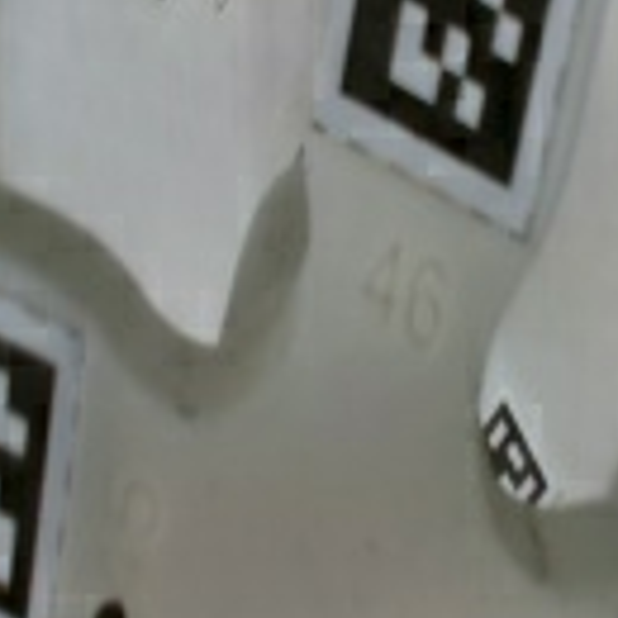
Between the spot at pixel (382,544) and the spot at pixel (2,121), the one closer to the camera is the spot at pixel (382,544).
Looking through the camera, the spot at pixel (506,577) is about 0.09m away.
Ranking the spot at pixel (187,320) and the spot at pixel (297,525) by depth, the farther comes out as the spot at pixel (187,320).
